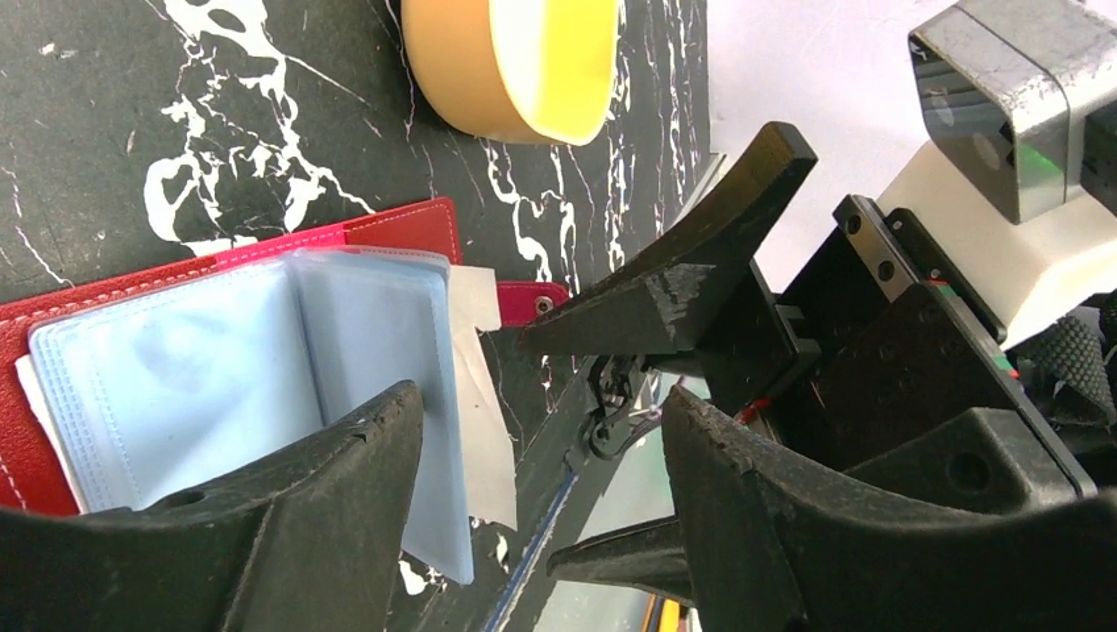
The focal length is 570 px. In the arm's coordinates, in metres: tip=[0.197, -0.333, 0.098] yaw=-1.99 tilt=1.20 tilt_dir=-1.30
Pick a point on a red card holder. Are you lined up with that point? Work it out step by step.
Red card holder: at (416, 227)
Going straight down, the gripper lands at: (313, 347)
Error right in the image ≈ 0.051 m
Error up in the image ≈ 0.036 m
Image right, in the arm's axes = (cos(yaw), sin(yaw)) = (cos(-1.99), sin(-1.99)) = (-0.407, -0.913)
Image up, in the arm's axes = (-sin(yaw), cos(yaw)) = (0.913, -0.407)
Move = error right × image right + error up × image up = 0.051 × (-0.407, -0.913) + 0.036 × (0.913, -0.407) = (0.012, -0.061) m
New position = tip + move = (0.197, -0.333) + (0.012, -0.061) = (0.209, -0.394) m
Length of the move = √(0.012² + (-0.061)²) = 0.062 m
Lined up (within 0.02 m)? 0.062 ≥ 0.02, so no
